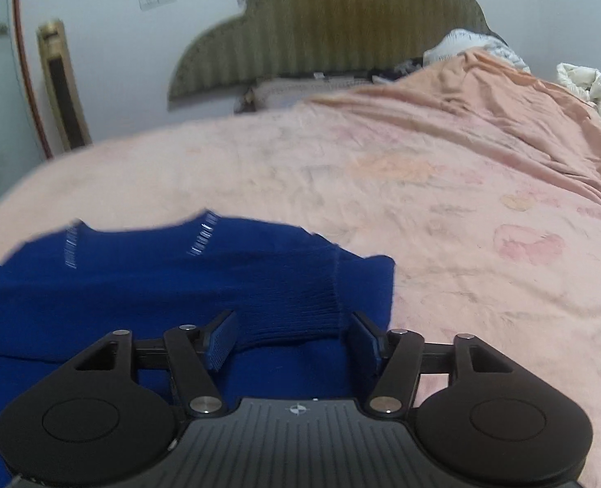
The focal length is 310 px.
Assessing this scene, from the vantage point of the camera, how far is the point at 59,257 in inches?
9.74

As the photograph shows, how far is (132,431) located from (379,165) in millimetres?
343

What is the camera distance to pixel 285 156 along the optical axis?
0.39m

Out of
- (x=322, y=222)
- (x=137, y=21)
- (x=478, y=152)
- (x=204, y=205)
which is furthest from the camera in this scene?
(x=137, y=21)

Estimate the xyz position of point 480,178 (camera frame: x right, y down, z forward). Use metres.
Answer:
(0.206, -0.075, 0.300)

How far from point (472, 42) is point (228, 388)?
850 mm

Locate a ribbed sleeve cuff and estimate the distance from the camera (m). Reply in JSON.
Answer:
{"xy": [301, 310], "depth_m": 0.167}

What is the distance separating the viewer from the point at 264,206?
29.3 centimetres

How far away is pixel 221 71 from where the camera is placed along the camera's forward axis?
1169 mm

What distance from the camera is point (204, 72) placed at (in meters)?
1.15

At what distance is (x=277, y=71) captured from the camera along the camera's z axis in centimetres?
123.0

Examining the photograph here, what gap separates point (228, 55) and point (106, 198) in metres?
1.09

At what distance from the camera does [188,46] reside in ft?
3.57

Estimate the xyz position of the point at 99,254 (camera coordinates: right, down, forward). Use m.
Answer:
(-0.196, 0.010, 0.252)

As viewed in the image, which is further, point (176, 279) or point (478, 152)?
point (478, 152)

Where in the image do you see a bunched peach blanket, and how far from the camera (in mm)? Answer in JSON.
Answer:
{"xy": [506, 109], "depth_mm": 427}

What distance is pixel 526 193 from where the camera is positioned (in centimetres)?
26.7

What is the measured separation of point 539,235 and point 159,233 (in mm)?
357

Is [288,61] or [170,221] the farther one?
[288,61]
